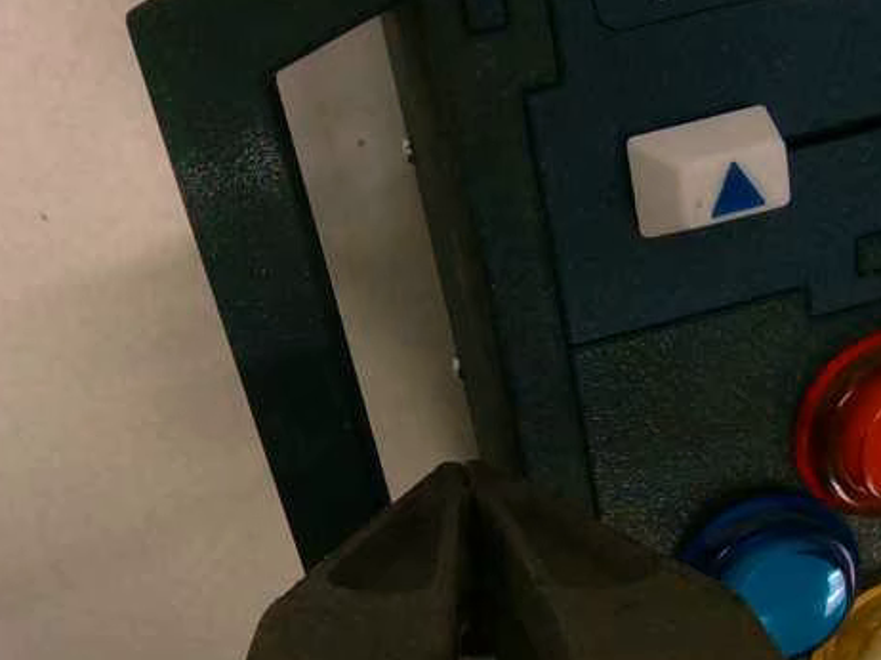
- est. length of the white slider: 2.0 cm
- the white slider depth (from camera): 10.6 cm
- the white slider - width: 1.4 cm
